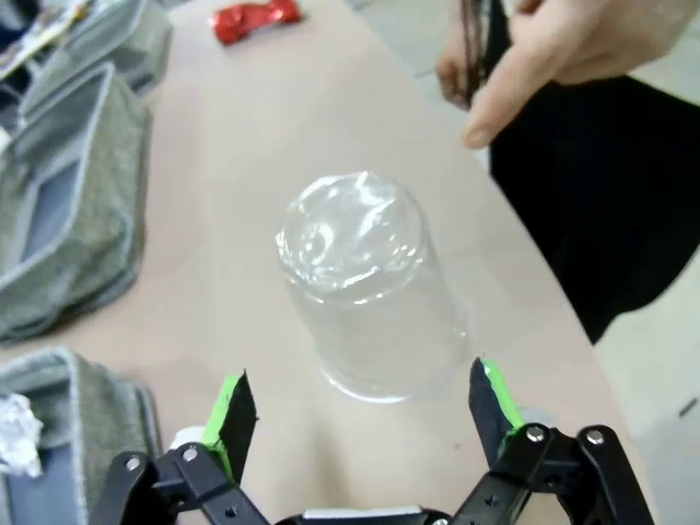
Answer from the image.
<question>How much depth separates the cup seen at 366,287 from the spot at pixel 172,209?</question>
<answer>About 8 inches.</answer>
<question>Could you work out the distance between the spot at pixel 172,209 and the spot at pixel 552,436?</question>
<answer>About 13 inches.</answer>
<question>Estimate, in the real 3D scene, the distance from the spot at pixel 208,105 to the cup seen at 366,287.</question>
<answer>About 15 inches.</answer>
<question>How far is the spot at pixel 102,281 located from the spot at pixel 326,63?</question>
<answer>About 12 inches.</answer>
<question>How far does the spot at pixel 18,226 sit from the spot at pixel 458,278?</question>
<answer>About 20 inches.</answer>
